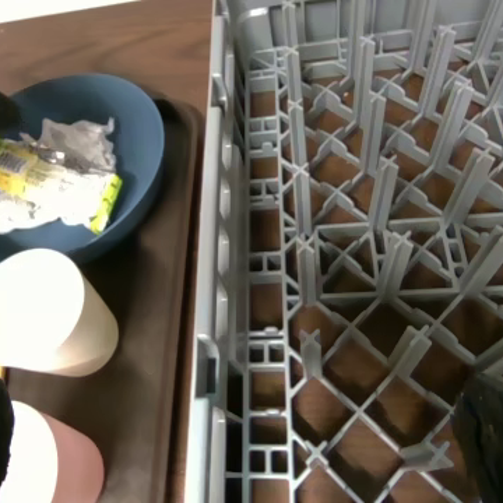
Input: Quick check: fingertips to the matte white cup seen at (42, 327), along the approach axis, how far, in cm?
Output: 15.2cm.
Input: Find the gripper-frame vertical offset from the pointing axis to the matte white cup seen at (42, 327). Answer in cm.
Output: 8.2cm down.
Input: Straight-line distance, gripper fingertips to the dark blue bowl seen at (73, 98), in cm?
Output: 39.5cm.
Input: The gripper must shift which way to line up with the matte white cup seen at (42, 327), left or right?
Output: Left.
